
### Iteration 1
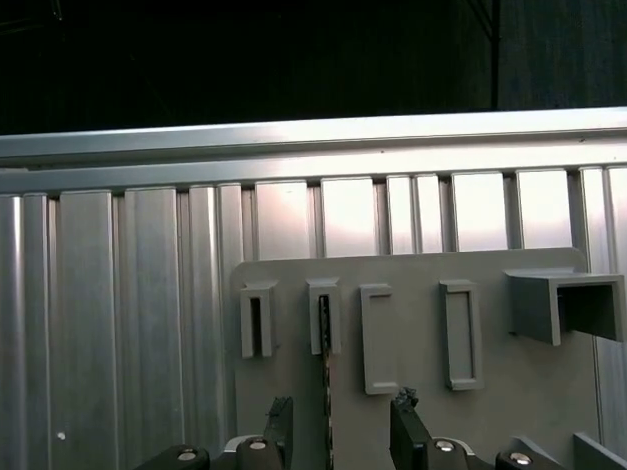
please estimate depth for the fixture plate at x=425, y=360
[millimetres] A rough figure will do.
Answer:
226
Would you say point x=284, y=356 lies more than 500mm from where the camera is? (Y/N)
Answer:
N
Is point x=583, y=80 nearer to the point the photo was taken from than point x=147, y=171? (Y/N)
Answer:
N

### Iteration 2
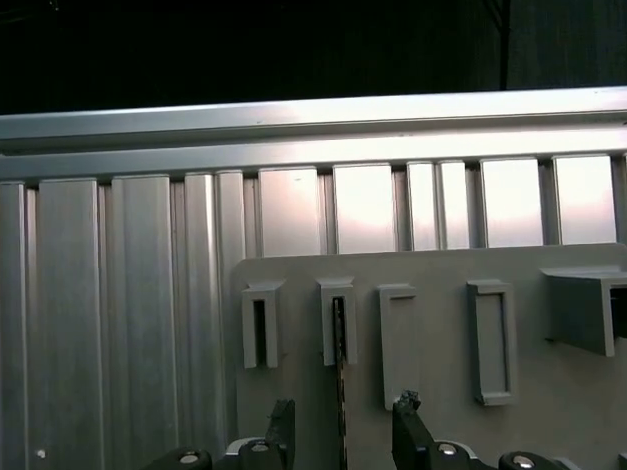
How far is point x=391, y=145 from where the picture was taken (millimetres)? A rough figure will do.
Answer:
210
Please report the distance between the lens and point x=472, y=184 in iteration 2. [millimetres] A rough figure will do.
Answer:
212
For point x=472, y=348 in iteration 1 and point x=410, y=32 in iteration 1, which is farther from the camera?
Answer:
point x=410, y=32 in iteration 1

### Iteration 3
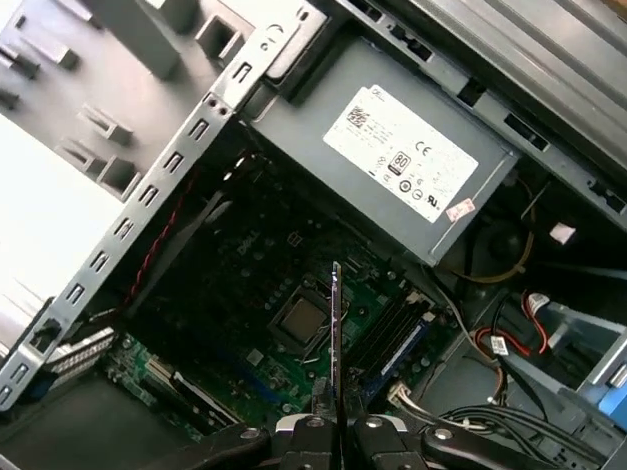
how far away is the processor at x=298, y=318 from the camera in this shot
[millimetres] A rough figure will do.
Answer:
359
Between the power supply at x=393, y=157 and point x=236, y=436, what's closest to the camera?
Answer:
point x=236, y=436
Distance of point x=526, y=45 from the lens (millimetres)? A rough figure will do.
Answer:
374
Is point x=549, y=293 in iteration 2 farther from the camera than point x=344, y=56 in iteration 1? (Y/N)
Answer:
N
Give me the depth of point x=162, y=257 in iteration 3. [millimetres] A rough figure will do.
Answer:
222

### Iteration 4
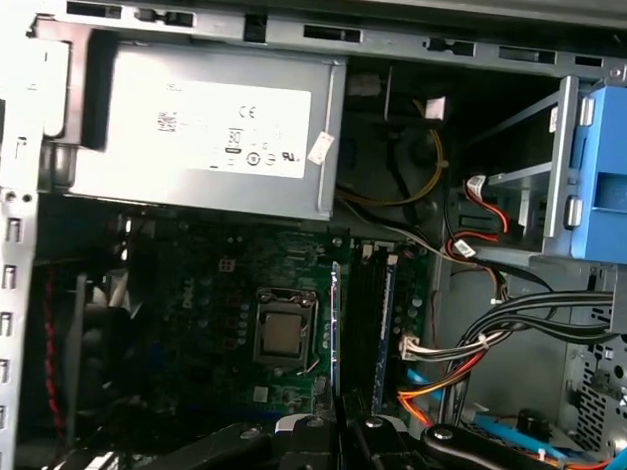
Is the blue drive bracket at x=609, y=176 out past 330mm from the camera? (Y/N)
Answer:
N
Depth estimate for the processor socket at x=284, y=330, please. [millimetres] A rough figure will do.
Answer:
333
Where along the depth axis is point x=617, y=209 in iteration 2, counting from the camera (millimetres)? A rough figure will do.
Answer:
213
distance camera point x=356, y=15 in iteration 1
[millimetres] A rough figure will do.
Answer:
1045
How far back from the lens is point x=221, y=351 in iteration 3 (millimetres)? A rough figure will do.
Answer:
365
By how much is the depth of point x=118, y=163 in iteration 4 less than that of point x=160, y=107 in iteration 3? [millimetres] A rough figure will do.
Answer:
179
